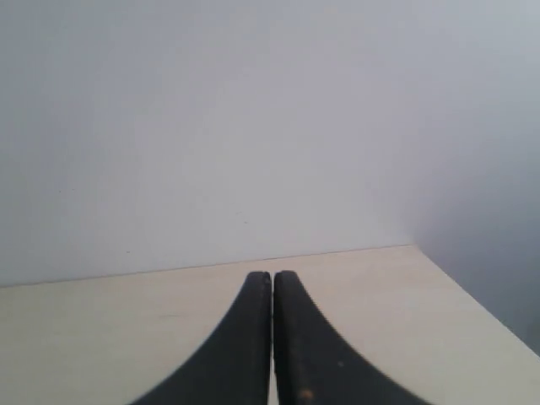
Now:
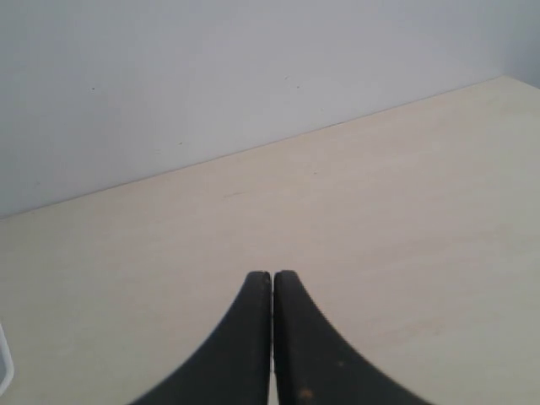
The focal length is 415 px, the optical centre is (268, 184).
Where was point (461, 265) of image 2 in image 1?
out of view
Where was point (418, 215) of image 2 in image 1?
hidden
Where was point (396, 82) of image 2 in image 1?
[324, 238]
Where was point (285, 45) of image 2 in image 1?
[238, 196]
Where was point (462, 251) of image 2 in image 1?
out of view
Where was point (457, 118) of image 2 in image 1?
[367, 281]
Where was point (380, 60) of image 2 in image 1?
[312, 220]
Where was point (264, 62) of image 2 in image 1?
[218, 206]
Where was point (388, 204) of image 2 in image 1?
hidden
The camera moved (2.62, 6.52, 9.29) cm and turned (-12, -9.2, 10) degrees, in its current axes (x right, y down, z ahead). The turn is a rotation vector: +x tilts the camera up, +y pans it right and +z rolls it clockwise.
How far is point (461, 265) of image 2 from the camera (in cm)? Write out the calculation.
In image 1: out of view, so can't triangulate
Depth ≈ 34.9 cm
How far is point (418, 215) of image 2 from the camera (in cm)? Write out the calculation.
In image 1: hidden, so can't triangulate
Depth ≈ 41.3 cm
